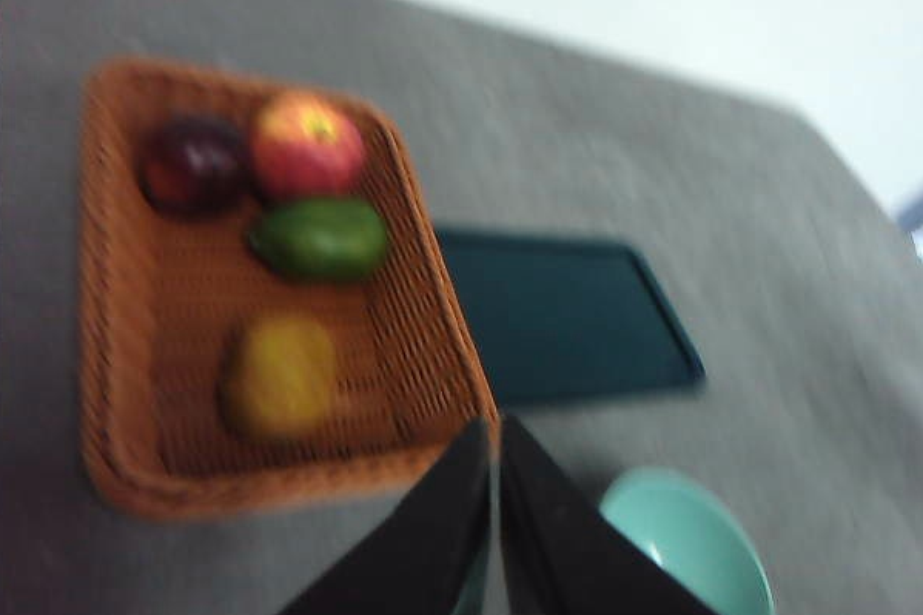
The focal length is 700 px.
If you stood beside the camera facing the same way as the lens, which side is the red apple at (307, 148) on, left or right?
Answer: left
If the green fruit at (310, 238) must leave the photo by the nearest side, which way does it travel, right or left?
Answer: left
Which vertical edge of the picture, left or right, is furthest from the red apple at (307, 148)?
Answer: right
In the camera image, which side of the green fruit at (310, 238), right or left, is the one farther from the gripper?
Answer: left
